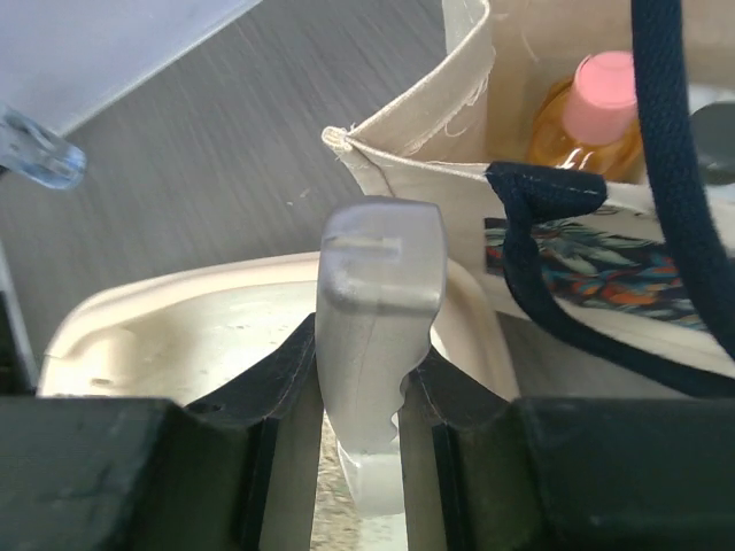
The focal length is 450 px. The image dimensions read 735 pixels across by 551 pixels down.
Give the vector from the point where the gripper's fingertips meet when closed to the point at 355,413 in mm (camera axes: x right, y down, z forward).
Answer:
(0, 13, -48)

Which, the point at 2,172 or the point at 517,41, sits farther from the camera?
the point at 2,172

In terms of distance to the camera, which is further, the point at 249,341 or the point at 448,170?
the point at 249,341

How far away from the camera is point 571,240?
0.244 metres

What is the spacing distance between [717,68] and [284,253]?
1.109 ft

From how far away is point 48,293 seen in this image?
0.479 m

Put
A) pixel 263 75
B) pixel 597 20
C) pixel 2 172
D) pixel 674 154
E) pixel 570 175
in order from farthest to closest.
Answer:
pixel 2 172
pixel 263 75
pixel 597 20
pixel 570 175
pixel 674 154

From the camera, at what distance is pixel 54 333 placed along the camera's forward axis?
18.30 inches

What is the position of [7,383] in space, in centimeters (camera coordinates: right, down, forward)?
(-35.8, 10.8, 44.0)

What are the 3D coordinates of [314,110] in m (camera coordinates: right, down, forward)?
(-0.056, -0.168, 0.459)

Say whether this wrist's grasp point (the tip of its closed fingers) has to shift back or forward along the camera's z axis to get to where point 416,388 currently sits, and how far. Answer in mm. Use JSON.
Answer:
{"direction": "back", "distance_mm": 61}

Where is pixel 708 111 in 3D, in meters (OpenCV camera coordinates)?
(0.152, -0.073, 0.199)

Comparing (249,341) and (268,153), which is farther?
(268,153)

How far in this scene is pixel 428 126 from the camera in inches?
6.78

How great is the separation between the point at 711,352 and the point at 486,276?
167 millimetres

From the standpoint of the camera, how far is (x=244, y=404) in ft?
0.251

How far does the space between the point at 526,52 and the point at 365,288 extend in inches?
7.59

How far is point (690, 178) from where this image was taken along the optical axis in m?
0.117

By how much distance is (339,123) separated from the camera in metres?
0.449

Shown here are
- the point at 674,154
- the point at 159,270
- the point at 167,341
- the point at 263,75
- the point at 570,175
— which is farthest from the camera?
the point at 263,75

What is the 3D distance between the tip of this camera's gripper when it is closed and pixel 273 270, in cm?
13.4

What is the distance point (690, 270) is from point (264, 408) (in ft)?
0.377

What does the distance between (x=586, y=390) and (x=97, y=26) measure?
0.629 m

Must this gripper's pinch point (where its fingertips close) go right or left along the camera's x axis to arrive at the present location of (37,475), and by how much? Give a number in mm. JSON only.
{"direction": "left", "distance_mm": 20}

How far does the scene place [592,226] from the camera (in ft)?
0.728

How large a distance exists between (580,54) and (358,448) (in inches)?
7.95

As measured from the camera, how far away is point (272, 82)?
48.0 cm
